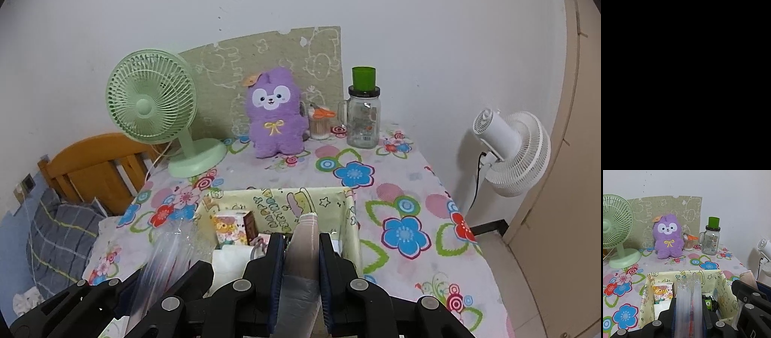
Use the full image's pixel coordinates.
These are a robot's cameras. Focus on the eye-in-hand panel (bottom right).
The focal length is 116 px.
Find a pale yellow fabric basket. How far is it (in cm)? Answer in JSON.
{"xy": [648, 290], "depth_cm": 24.9}
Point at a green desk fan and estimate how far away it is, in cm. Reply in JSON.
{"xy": [608, 228], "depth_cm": 31.4}
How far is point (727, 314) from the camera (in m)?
0.248
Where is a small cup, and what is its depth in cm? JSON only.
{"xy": [688, 242], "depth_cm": 57.6}
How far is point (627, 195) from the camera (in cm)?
42.8
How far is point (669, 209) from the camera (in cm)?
53.2
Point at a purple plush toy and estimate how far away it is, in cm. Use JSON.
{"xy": [668, 236], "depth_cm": 50.0}
